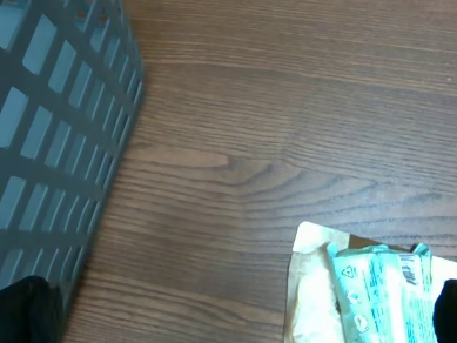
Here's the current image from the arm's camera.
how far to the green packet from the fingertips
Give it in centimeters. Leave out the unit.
22.4
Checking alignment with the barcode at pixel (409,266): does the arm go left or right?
right
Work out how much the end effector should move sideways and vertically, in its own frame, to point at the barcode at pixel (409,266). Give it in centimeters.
13.1 right; 12.4 down
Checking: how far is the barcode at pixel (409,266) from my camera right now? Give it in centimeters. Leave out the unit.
29.0
